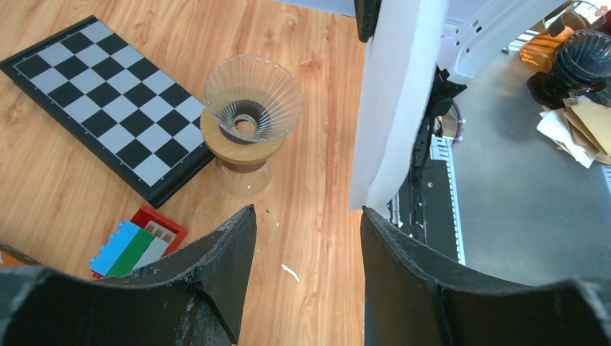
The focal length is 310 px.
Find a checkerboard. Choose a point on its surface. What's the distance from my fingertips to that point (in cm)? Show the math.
Where the fingertips would meet: at (308, 212), depth ≈ 14.9 cm
Checkerboard: at (126, 109), depth ≈ 45.9 cm
Ahead = object depth - fingertip depth = 45.9 - 14.9 = 31.0 cm
Right of the fingertips ≈ -27.3 cm
Down from the fingertips ≈ -11.5 cm
Straight-line distance = √(ahead² + right² + down²) = √(31.0² + (-27.3)² + (-11.5)²) = 42.9 cm
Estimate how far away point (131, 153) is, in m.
0.434
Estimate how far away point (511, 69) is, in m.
0.702
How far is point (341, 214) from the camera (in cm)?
49.4
